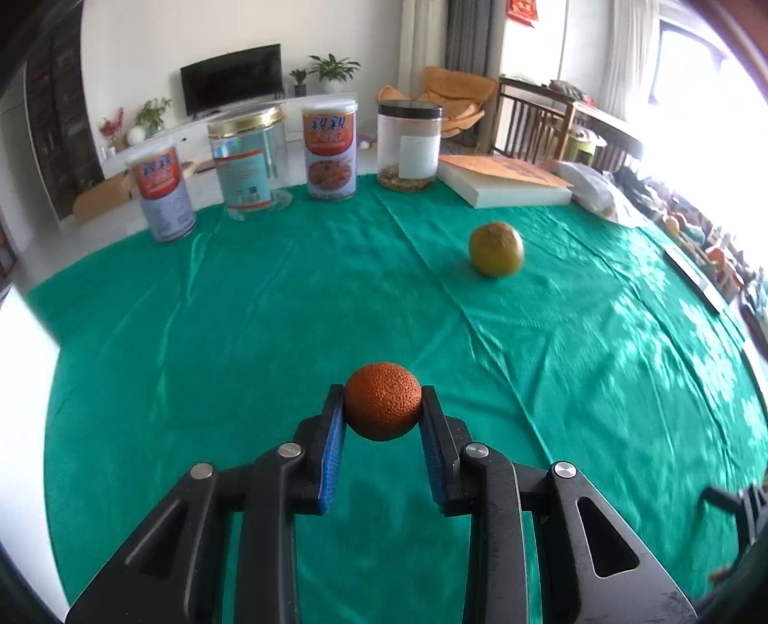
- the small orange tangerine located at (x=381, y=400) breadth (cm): 2.8
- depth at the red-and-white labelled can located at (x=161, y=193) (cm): 24.1
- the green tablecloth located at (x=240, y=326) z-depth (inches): 8.2
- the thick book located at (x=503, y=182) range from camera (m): 0.351
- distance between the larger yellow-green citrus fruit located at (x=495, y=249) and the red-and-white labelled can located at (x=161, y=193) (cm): 35.0
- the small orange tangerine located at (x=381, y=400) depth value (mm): 100
